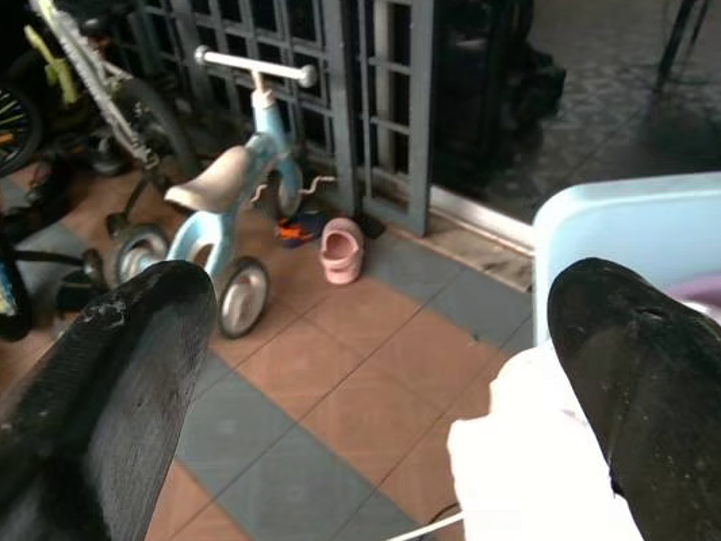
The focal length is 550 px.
depth of the white garment near column 543, row 483
Give it in cm. Number only.
29.9
Where along the depth axis is pixel column 433, row 495, counting from the camera? Give it in cm. Number only.
86.6
Between pixel column 422, row 91 and pixel column 306, row 244, which is further from where the shot was taken?
pixel column 306, row 244
In this picture, how far from the camera is the pink shoe near column 341, row 250? Give it in cm. Number only.
121.1
camera to pixel column 77, row 360 distance pls
Give it in cm. Number only.
6.3
